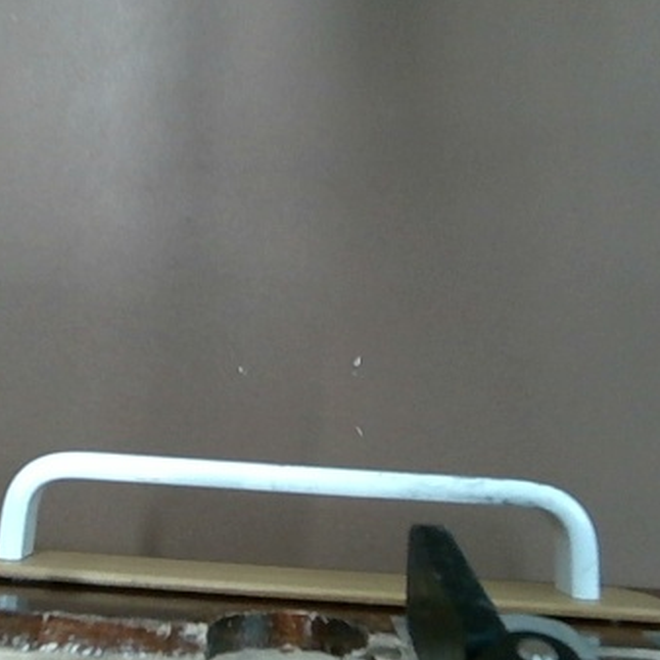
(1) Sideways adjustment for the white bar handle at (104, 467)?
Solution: It comes to 25 mm to the left.
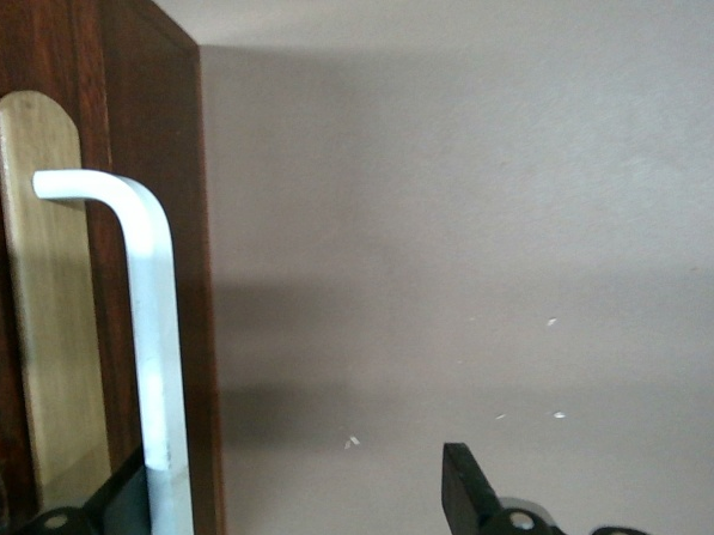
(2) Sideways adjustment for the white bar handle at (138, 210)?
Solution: It comes to 43 mm to the left.
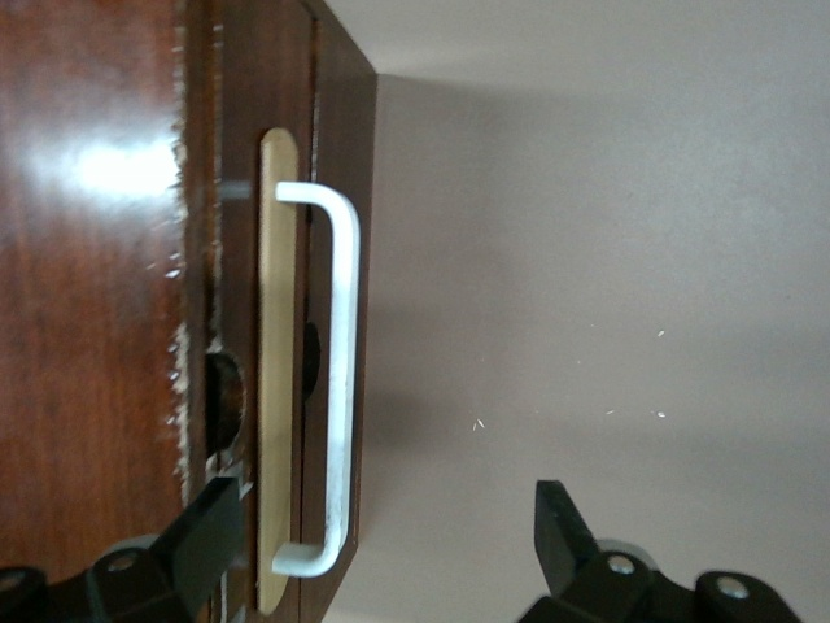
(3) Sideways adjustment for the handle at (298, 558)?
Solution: It comes to 42 mm to the left.
